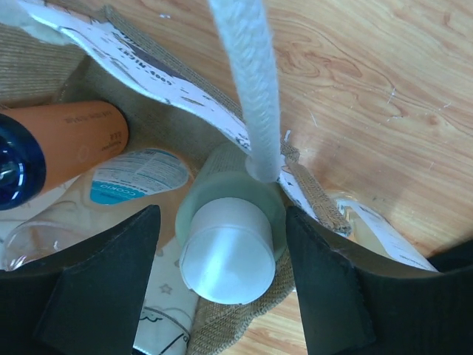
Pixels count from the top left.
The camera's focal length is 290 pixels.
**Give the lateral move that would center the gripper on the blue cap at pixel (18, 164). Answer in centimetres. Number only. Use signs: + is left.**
+10.8

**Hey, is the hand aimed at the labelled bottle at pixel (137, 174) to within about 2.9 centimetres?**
no

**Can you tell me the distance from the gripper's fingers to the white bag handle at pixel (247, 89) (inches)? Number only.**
3.7

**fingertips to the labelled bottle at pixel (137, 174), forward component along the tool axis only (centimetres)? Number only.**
5.2

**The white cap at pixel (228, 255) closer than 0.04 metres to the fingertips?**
yes

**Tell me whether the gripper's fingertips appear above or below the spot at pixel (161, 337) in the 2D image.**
above

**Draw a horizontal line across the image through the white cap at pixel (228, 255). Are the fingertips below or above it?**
above

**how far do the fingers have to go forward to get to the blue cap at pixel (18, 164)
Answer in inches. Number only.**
0.8

